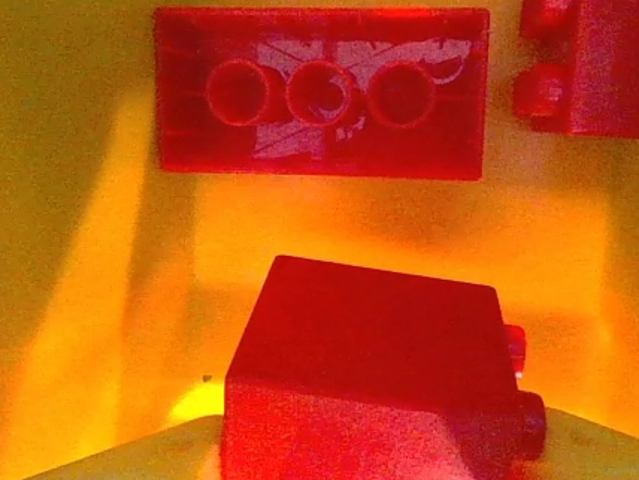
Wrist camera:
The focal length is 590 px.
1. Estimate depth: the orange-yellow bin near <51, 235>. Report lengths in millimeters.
94 mm or so.
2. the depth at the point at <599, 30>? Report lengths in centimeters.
Looks like 9.5 cm.
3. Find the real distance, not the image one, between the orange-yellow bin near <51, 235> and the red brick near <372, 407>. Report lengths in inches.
~2.2 in
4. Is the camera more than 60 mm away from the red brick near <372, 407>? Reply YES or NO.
YES
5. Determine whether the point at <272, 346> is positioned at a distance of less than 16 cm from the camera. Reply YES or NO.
YES
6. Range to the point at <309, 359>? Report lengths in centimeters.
Its depth is about 8.1 cm.
